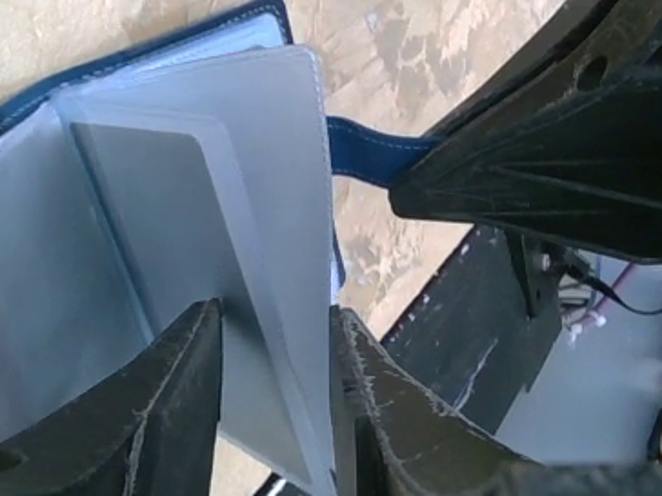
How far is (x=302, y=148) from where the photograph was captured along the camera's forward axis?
0.464ft

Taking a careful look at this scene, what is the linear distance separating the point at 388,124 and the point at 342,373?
0.19 metres

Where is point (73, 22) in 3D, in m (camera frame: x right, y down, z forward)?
(-0.062, -0.054, 0.165)

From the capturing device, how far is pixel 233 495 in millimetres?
234

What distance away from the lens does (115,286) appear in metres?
0.18

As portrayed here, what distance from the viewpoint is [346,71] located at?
0.26 m

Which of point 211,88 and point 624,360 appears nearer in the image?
point 211,88

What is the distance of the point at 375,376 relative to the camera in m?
0.10

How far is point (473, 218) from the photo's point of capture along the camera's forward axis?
213mm

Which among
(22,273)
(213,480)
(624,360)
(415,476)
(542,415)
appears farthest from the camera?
(624,360)

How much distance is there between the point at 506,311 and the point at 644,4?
0.27m

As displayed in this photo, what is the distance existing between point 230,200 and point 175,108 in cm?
2.9

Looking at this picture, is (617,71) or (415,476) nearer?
(415,476)

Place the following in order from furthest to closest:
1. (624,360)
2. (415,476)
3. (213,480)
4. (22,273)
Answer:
(624,360) → (213,480) → (22,273) → (415,476)

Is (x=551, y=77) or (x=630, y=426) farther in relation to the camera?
(x=630, y=426)

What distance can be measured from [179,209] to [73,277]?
0.126 ft

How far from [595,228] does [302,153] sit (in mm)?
99

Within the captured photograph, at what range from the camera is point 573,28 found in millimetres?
173

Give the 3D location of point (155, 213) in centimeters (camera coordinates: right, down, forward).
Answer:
(-3.9, -0.8, 15.5)

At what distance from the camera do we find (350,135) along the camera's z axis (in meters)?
0.21

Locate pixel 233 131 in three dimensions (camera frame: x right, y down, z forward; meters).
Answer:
(-0.020, -0.024, 0.145)

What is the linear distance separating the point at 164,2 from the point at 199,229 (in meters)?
0.08

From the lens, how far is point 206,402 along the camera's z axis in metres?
0.12
